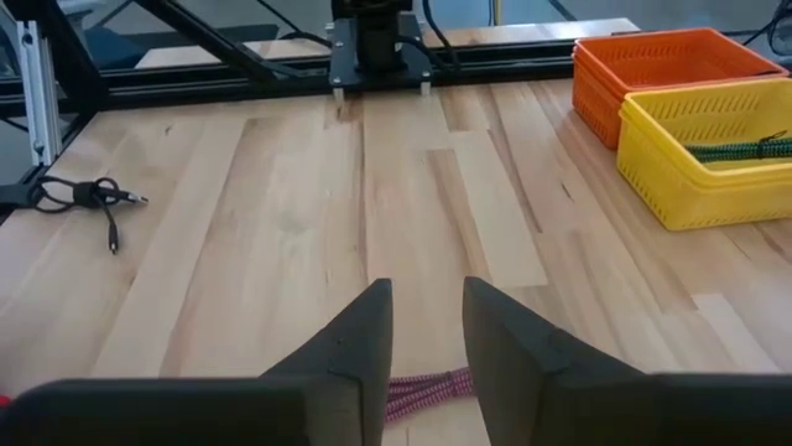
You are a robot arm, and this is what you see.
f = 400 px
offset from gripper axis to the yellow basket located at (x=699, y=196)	right 210mm; down 25mm
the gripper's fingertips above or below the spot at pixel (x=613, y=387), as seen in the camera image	above
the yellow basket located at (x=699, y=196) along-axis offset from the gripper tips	179mm
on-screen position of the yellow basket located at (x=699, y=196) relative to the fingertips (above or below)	above
